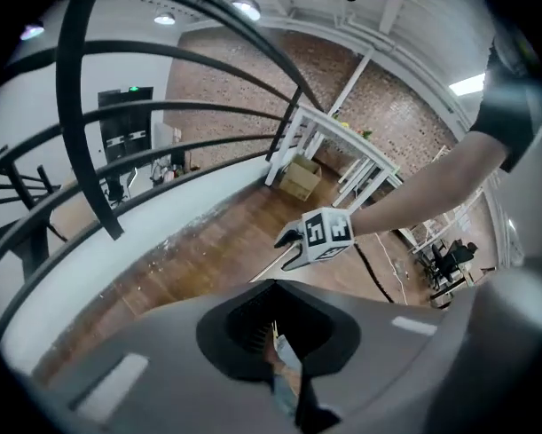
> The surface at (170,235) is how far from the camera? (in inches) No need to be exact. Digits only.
23
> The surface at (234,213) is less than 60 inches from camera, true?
Yes
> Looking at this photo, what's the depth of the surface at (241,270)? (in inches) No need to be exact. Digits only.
25
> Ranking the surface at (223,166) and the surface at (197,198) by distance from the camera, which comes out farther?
surface at (223,166)
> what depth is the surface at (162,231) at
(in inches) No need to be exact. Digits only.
21
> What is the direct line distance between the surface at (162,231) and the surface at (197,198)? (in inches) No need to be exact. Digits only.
10
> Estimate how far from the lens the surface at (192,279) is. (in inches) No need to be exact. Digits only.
20
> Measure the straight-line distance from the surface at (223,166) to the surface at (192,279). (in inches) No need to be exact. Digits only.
26
